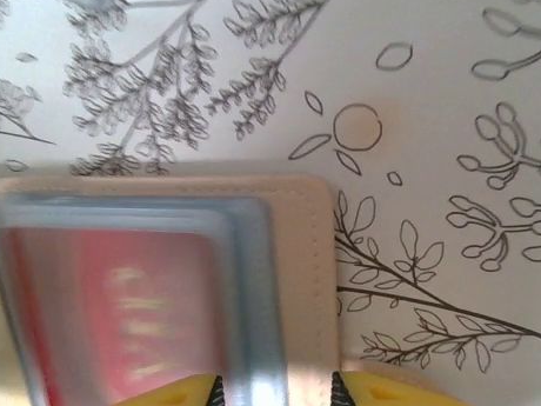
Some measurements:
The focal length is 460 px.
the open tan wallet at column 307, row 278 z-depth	0.096 m
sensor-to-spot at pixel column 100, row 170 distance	0.108 m
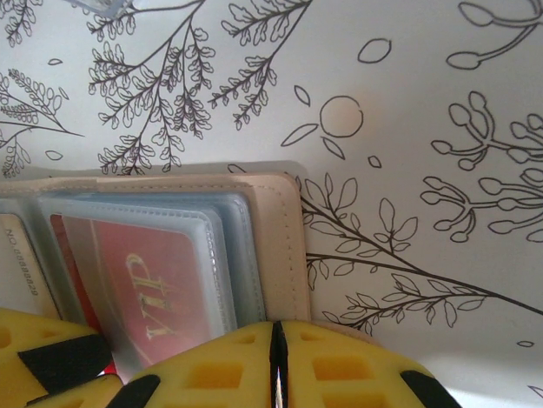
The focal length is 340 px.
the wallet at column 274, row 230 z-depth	0.080 m
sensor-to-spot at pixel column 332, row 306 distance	0.088 m
